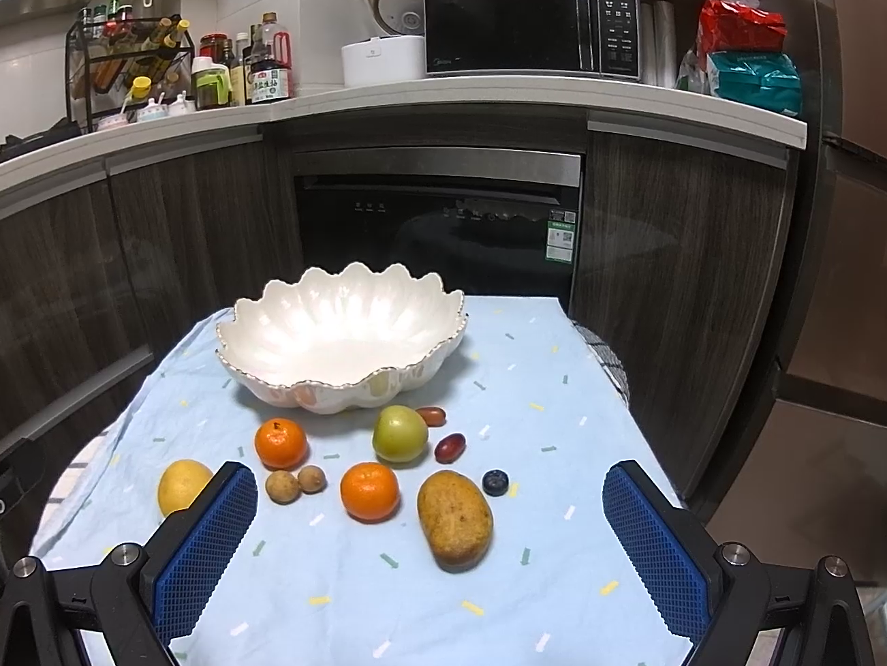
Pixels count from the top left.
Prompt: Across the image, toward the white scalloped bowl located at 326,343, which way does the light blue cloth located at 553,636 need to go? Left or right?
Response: left

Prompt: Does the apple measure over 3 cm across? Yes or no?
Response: yes

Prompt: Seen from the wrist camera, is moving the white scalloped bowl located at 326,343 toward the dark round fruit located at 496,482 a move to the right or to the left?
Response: right

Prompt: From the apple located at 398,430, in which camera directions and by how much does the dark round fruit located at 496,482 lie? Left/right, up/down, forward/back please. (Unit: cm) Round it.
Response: 8 to the right; 4 down; 2 back

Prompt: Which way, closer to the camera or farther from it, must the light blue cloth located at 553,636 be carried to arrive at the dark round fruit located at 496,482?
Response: farther

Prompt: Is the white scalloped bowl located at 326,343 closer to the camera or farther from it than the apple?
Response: farther

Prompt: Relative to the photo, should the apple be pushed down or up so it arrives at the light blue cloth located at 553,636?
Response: down

